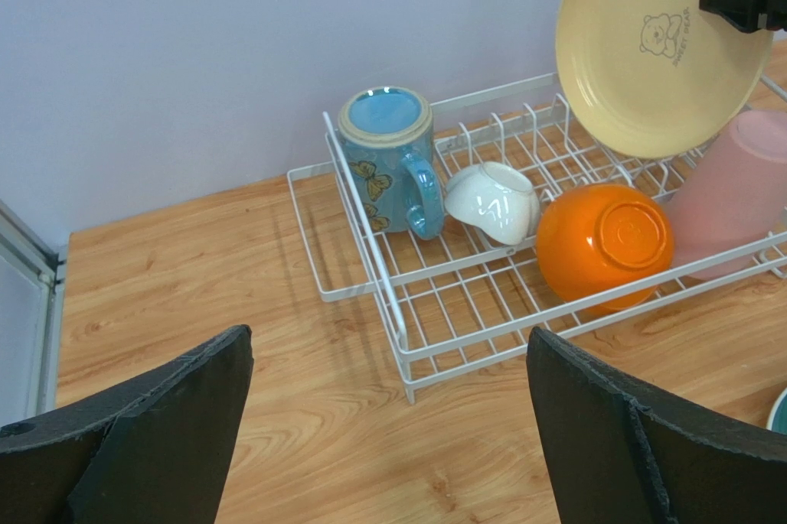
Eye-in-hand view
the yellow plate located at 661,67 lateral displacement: right 9 inches
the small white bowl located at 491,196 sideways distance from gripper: right 3 inches
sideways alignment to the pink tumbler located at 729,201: right 10 inches
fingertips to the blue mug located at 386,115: 13 inches
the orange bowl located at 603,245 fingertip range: 12 inches
